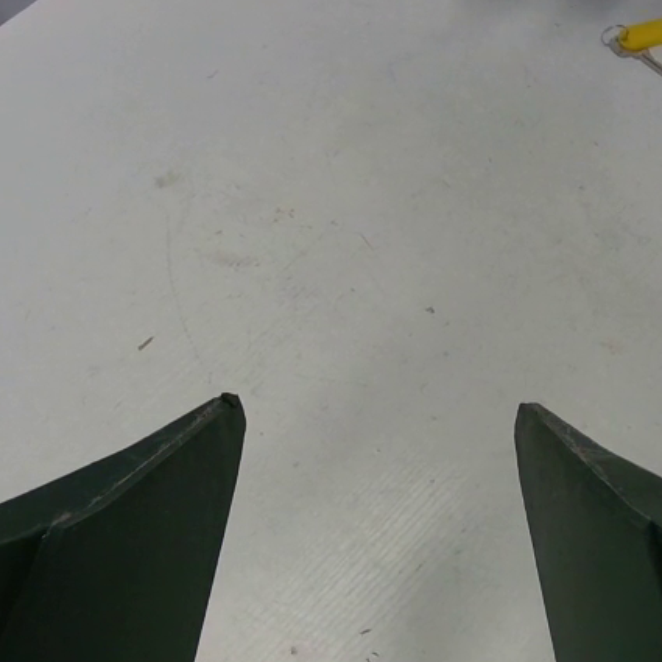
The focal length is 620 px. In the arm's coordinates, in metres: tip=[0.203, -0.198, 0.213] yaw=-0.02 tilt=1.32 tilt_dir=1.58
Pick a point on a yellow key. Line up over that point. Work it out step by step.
Yellow key: pixel (642, 36)
Going straight down, the gripper lands at: (425, 530)
Error right in the image ≈ 0.161 m
Error up in the image ≈ 0.342 m
Image right, in the arm's axes = (cos(yaw), sin(yaw)) = (cos(-0.02), sin(-0.02)) = (1.000, -0.020)
Image up, in the arm's axes = (-sin(yaw), cos(yaw)) = (0.020, 1.000)
Move = error right × image right + error up × image up = 0.161 × (1.000, -0.020) + 0.342 × (0.020, 1.000) = (0.168, 0.339) m
New position = tip + move = (0.203, -0.198) + (0.168, 0.339) = (0.371, 0.141) m
Length of the move = √(0.168² + 0.339²) = 0.378 m
Lined up before the move (within 0.02 m)? 0.378 ≥ 0.02, so no
